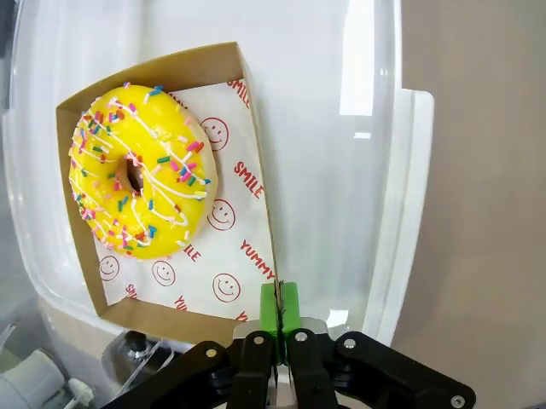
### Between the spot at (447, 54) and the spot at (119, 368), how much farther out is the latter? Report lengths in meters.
0.032m

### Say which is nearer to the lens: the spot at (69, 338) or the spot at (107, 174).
The spot at (107, 174)

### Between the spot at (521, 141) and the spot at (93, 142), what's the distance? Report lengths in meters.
0.242m

